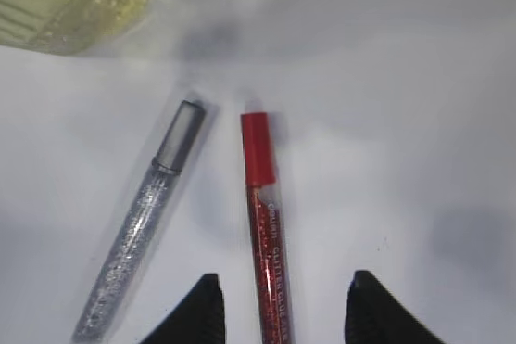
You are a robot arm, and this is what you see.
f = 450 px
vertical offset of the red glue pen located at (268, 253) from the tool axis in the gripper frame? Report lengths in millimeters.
Down 38 mm.
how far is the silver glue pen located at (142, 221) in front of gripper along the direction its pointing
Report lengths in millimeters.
83 mm.
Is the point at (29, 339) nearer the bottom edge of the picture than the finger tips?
Yes.
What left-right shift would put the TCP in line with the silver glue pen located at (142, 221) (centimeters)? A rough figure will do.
Left 6 cm.
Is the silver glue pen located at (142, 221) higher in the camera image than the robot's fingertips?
Yes.
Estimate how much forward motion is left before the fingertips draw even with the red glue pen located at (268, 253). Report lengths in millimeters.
75 mm.
